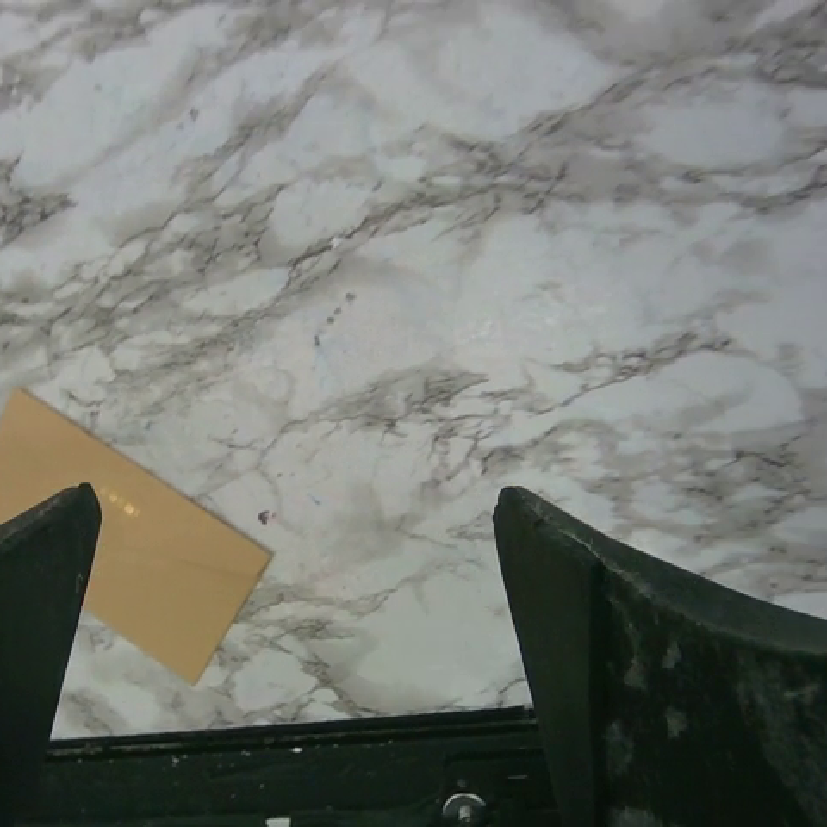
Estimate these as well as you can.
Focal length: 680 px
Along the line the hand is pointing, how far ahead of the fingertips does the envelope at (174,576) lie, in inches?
5.3 inches.
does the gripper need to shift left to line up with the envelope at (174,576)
Yes.
